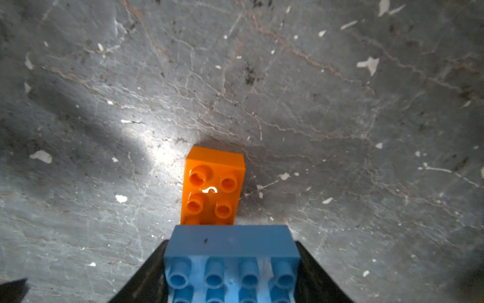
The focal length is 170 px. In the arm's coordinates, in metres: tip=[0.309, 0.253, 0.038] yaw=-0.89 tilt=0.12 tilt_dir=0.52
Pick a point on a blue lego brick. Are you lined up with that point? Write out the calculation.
Blue lego brick: pixel (231, 260)
Going straight down, the gripper lands at: (235, 249)
Error right in the image ≈ -0.002 m
Error up in the image ≈ 0.012 m (as if seen from straight overhead; perspective puts the point's pixel below the landing spot)
Image right, in the arm's axes = (cos(yaw), sin(yaw)) = (cos(-0.89), sin(-0.89)) = (0.629, -0.777)
Image up, in the arm's axes = (-sin(yaw), cos(yaw)) = (0.777, 0.629)
Move = error right * image right + error up * image up = -0.002 * (0.629, -0.777) + 0.012 * (0.777, 0.629) = (0.008, 0.009) m
New position = tip + move = (0.309, 0.253) + (0.008, 0.009) = (0.317, 0.262) m
Length of the move = sqrt(0.008^2 + 0.009^2) = 0.012 m
Lined up (within 0.02 m)? 0.012 < 0.02, so yes
